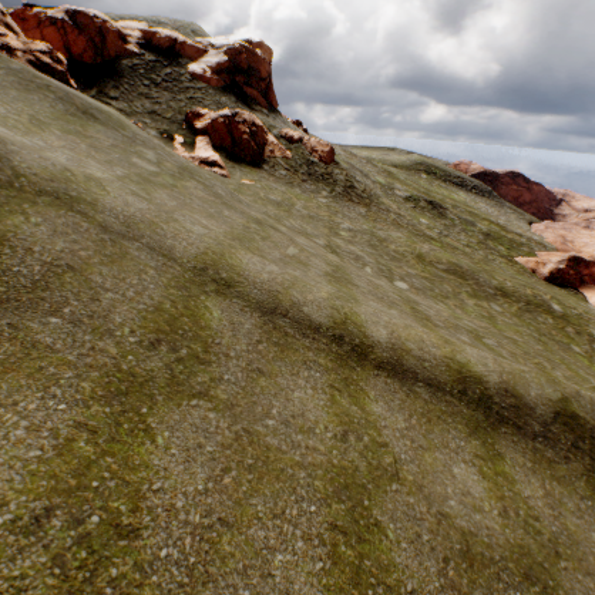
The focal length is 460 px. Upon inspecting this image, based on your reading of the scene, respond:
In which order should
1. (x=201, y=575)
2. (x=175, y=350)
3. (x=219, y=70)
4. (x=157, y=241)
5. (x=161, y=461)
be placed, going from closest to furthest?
(x=201, y=575) < (x=161, y=461) < (x=175, y=350) < (x=157, y=241) < (x=219, y=70)

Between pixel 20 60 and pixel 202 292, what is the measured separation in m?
17.8

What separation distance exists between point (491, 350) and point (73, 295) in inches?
575

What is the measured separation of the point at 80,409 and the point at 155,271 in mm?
3559

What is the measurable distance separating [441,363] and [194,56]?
39.2 meters

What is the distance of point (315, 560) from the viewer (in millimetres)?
5210

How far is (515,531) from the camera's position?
24.6ft

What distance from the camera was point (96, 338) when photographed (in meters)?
6.43

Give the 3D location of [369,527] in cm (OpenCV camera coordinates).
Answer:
(96, 304, 597)

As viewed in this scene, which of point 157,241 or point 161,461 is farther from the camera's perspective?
point 157,241

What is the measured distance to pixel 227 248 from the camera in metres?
11.3

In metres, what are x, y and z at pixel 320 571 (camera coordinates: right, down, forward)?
(0.27, 3.11, 5.13)

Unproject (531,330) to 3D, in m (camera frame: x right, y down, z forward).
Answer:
(13.52, 1.92, 25.67)

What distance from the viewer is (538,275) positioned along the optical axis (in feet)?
143

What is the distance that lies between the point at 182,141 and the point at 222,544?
105 feet

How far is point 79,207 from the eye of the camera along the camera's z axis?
8.94 metres

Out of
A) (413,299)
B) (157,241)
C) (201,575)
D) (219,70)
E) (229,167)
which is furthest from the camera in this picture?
(219,70)

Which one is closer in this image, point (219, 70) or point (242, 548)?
point (242, 548)

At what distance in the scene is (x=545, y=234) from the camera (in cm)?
6621

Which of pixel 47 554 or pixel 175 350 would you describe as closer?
pixel 47 554

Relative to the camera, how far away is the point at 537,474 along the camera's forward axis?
30.5 feet

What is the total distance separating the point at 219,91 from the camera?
3900 centimetres

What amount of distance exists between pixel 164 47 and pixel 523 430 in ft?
136
